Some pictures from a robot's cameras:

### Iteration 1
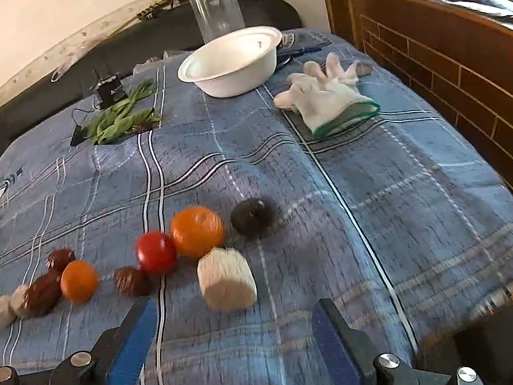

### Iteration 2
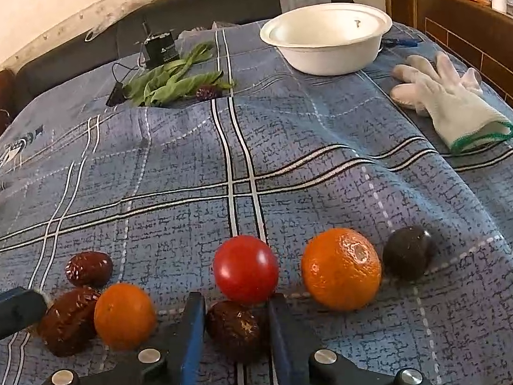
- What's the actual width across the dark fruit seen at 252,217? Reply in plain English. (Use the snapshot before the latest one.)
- About 0.033 meters across.
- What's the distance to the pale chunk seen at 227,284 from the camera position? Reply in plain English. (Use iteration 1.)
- I'd estimate 0.150 meters.
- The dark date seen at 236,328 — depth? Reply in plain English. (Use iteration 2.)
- Its depth is about 0.110 meters.
